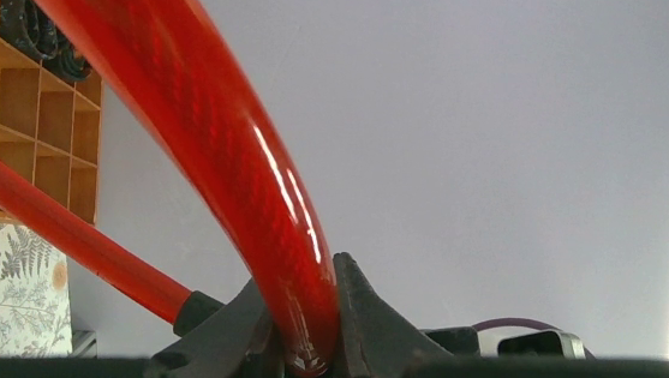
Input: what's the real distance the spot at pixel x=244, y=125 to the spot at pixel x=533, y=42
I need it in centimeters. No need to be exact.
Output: 79 cm
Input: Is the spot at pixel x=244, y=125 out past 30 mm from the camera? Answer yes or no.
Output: yes
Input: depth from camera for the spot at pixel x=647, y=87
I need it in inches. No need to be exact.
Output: 31 in
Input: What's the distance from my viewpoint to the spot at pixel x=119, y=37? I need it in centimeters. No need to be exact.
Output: 6 cm
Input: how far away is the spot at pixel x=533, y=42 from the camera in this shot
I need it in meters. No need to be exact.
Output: 0.77 m
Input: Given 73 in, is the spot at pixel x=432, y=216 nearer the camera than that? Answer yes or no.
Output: yes
